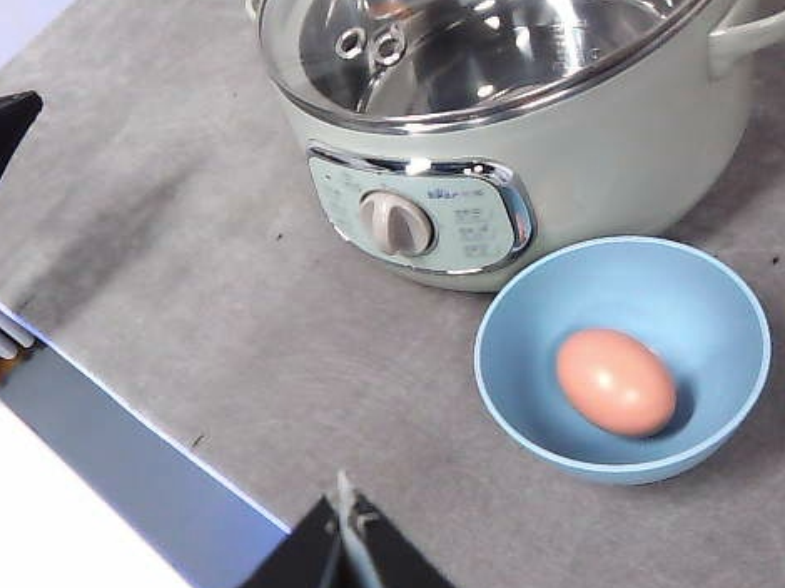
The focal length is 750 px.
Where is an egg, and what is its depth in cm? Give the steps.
Location: (618, 383)
Edges: (569, 335), (662, 429)
Size in pixels = sqrt((662 - 569)**2 + (429 - 335)**2) = 132 px
Physical size ~ 5.9 cm
Distance = focal length * physical size / size in pixels = 750 * 5.9 / 132 = 33.5 cm
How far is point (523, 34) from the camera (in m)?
0.46
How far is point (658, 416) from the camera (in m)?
0.33
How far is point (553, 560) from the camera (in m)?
0.34
